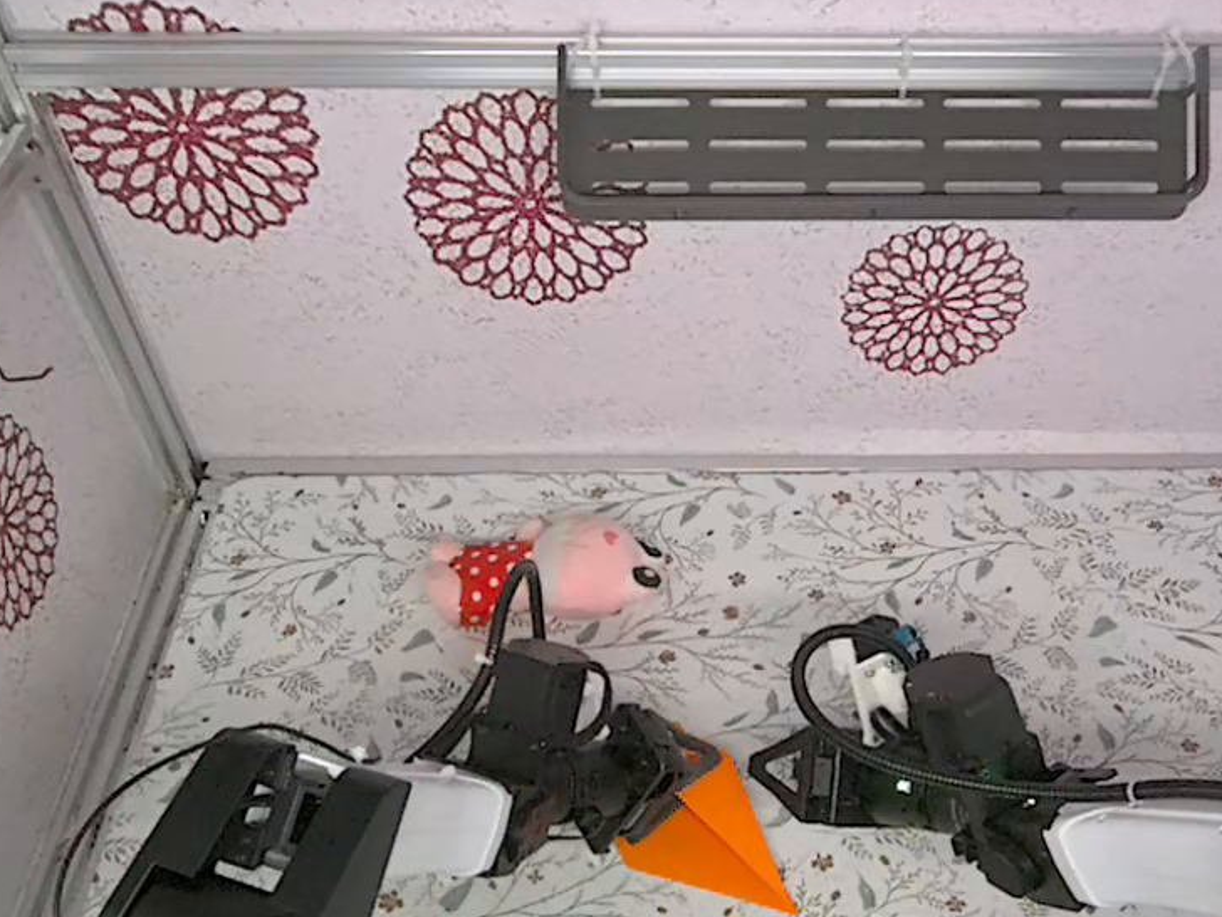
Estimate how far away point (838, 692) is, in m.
1.070
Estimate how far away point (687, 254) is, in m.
1.111
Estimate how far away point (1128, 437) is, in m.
1.273
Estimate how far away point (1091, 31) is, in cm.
95.0
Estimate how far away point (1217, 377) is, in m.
1.221
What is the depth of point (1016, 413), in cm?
125.5
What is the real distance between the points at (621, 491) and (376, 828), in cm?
70.6
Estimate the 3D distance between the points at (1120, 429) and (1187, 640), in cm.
26.3
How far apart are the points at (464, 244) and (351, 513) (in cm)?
28.5
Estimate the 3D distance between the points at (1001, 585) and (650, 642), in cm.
32.7
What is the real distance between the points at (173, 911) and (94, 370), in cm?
77.6
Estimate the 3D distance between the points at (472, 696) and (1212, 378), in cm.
80.6
